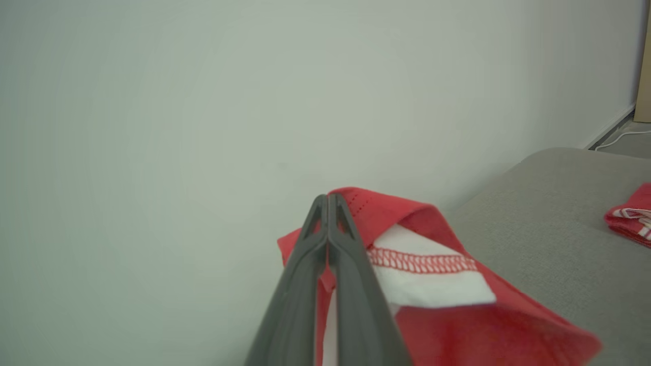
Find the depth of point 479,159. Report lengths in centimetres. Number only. 68.6
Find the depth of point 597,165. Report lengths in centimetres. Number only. 48.0
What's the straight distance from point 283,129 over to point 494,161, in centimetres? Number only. 62.6
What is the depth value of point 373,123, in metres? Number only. 0.534
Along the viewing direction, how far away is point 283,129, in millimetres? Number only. 467
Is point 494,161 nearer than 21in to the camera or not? No.
